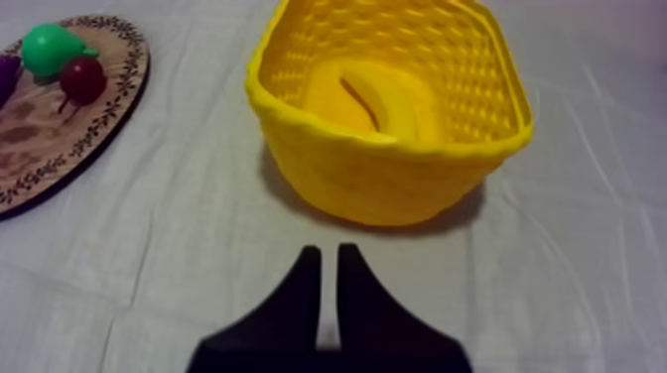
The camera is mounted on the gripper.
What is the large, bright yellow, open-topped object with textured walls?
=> It is a basket.
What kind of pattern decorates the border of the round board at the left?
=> A dark, leafy vine-like pattern
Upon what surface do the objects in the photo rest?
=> A wrinkled, whitish cloth or sheet
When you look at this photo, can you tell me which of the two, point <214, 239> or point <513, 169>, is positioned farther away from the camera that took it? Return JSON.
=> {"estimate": "point <513, 169>"}
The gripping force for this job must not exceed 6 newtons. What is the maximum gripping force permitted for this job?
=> The maximum permitted gripping force is 6 newtons.
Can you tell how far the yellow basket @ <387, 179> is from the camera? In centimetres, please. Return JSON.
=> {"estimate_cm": 21.7}
